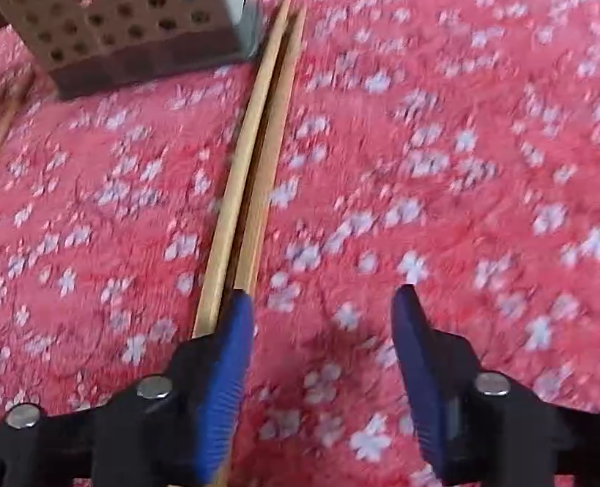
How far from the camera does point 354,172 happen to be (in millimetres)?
166

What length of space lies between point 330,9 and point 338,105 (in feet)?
0.27

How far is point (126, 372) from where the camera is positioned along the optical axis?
143mm

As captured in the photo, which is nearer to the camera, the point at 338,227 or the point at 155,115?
the point at 338,227

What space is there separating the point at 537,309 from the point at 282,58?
0.16m

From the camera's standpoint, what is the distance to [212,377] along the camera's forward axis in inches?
3.47

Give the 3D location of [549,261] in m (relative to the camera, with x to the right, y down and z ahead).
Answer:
(0.081, 0.008, 0.133)

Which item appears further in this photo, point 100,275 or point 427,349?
point 100,275

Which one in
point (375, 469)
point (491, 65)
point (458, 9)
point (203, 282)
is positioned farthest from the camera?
point (458, 9)

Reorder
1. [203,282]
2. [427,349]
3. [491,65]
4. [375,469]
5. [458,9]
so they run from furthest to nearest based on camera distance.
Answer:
[458,9], [491,65], [203,282], [375,469], [427,349]

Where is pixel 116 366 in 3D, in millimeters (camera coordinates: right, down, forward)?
(-64, 44, 145)

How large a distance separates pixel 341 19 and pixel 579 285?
177 millimetres

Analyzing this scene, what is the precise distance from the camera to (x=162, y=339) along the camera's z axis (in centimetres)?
14.8

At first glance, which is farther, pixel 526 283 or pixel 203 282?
pixel 203 282

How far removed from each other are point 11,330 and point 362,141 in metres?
0.17

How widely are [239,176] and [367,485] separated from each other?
0.383ft

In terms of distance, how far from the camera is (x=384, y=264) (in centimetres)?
14.6

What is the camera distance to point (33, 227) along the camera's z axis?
186 mm

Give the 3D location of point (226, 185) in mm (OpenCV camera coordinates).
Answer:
(-29, -22, 175)

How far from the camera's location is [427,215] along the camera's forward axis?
0.15 meters

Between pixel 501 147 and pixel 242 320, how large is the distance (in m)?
0.12

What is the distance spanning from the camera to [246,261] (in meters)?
0.15

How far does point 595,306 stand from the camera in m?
0.12
